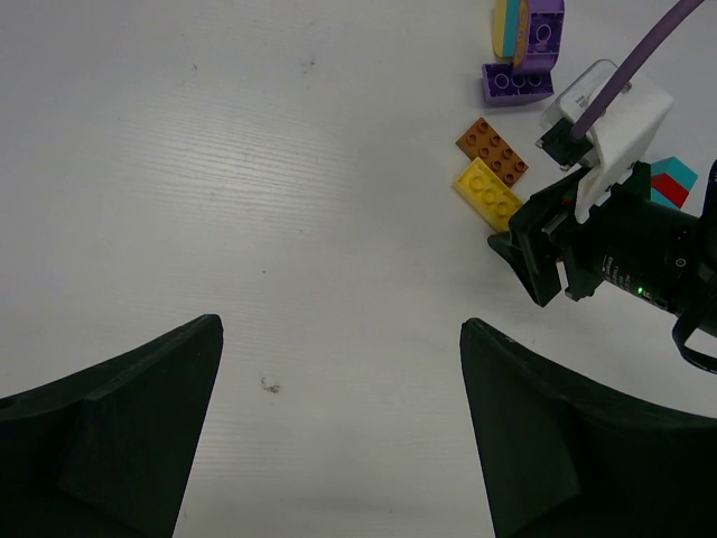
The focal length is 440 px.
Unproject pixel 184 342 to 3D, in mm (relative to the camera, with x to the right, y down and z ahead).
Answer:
(-46, 18, 118)

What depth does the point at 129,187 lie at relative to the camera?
1.115 ft

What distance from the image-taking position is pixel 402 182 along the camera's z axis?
0.378 m

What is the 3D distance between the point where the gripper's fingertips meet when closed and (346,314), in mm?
216

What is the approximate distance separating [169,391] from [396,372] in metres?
0.279

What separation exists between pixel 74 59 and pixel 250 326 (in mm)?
249

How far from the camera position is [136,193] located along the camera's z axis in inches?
13.40

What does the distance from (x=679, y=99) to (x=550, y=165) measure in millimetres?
164

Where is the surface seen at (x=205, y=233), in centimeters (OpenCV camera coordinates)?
(-11.8, -3.4, 34.8)

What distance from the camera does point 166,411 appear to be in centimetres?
10.7

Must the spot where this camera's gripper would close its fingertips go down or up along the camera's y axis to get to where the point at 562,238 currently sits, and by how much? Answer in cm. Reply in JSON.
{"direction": "up", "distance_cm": 4.0}

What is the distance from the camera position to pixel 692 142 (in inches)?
17.05

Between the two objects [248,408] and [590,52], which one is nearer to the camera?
[248,408]

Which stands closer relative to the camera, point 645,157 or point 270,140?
point 270,140

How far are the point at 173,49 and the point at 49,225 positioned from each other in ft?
0.554

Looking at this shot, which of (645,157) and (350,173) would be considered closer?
(350,173)

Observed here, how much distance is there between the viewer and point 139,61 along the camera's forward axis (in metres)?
0.345

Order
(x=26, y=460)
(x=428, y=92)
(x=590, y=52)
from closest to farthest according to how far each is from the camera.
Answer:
(x=26, y=460)
(x=428, y=92)
(x=590, y=52)

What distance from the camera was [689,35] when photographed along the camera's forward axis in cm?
43.9

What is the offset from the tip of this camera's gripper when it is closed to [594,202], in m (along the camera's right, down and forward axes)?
(0.149, -0.061, 0.111)

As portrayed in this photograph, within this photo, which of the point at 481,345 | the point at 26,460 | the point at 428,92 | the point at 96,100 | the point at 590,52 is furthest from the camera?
the point at 590,52

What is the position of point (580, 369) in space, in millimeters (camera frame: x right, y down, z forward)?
(209, 86, 400)

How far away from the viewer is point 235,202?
0.353m

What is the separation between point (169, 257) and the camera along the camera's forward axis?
0.343m

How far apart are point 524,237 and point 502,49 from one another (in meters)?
0.210

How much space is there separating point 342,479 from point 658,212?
29.7 centimetres

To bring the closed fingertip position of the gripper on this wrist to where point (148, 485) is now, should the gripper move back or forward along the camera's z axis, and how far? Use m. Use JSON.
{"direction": "back", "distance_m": 0.051}
